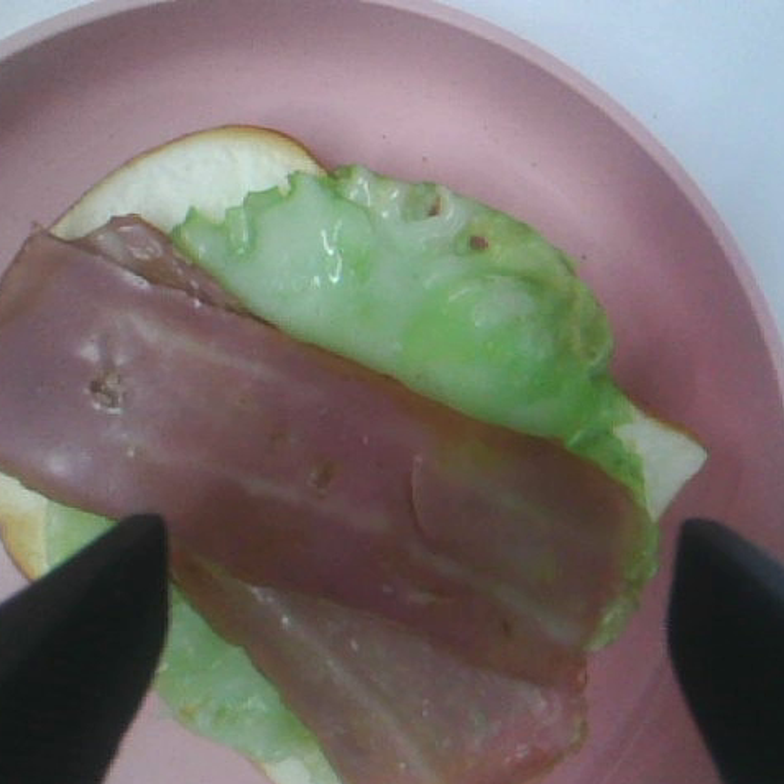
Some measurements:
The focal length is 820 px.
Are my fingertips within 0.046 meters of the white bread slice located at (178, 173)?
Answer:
no
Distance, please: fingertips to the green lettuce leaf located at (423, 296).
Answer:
about 2.4 inches
